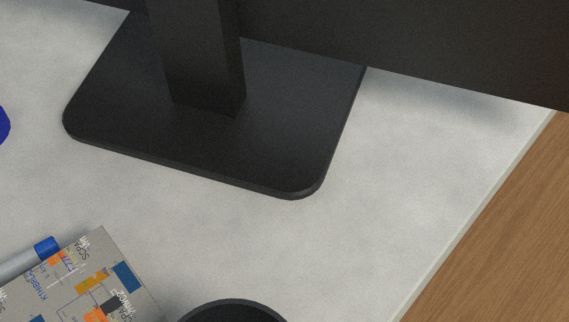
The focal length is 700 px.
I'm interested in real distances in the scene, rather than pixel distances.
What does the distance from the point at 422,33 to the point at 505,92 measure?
2.79 inches

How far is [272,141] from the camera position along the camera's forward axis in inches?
21.08

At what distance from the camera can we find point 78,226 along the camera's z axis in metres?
0.511

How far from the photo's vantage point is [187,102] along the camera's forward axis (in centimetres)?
55.4

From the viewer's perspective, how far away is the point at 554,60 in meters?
0.428

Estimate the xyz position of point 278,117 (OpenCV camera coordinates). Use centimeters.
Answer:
(-0.5, -3.5, 54.9)

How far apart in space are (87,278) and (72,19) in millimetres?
287

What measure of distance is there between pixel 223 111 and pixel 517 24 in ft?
0.765

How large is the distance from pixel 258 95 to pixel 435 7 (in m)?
0.181

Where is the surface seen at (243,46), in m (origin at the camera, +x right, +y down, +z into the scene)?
(-0.035, -0.098, 0.594)

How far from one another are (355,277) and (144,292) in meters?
0.143

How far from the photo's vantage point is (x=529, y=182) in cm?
122.9

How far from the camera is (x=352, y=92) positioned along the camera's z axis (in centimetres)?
56.0

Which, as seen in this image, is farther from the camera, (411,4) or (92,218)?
(92,218)

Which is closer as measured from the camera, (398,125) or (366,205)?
(366,205)

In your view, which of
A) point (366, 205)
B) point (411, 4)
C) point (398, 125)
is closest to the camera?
point (411, 4)

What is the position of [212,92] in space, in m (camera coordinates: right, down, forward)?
(-0.055, -0.052, 0.532)

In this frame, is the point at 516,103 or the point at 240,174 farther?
the point at 516,103

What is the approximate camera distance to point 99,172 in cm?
53.7

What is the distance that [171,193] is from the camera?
52.4cm

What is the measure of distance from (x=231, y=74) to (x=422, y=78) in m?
0.138

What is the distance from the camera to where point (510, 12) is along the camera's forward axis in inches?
16.15

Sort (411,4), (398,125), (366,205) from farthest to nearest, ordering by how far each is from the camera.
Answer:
1. (398,125)
2. (366,205)
3. (411,4)
